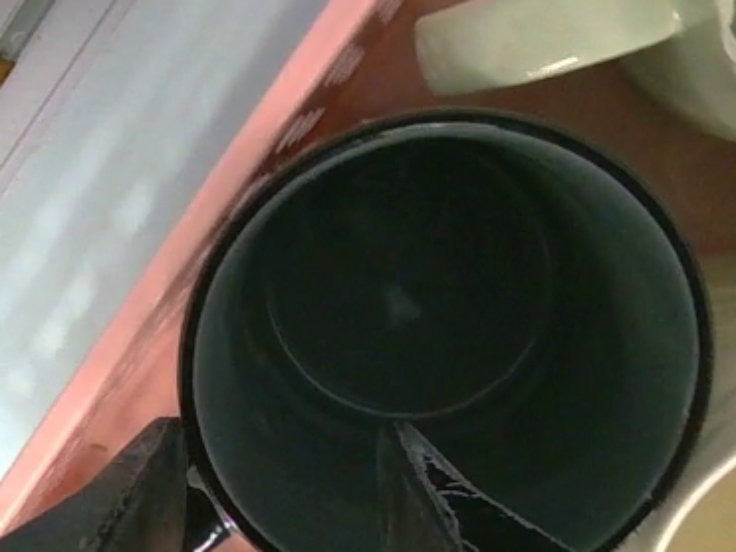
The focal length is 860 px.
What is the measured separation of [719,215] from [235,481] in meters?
0.144

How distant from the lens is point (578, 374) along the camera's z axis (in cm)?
20.0

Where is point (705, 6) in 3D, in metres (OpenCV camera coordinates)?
(0.049, -0.039, 0.132)

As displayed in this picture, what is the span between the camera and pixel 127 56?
0.220 metres

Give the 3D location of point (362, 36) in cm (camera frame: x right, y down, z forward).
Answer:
(-0.2, -4.4, 16.1)

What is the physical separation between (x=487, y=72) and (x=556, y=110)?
0.275 ft

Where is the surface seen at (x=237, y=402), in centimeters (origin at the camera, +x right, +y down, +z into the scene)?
(-2.8, 2.7, 17.9)

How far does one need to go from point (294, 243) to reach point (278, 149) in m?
0.074

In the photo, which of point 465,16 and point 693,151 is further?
point 693,151

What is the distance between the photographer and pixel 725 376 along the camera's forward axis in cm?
17.0

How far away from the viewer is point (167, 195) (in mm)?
229

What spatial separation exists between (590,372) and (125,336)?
10.3cm

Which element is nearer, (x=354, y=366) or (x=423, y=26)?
(x=423, y=26)

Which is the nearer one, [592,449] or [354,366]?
[592,449]

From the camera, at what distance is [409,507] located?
0.345ft

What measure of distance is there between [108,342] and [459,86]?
7.6 centimetres

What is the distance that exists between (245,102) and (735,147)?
4.84 inches

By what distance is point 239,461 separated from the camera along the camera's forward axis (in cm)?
16.1

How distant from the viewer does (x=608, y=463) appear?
168 mm

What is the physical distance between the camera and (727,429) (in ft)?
0.519

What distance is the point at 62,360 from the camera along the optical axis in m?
0.241

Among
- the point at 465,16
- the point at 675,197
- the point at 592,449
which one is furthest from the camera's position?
the point at 675,197

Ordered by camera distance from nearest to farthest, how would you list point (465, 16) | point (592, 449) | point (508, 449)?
point (465, 16), point (592, 449), point (508, 449)
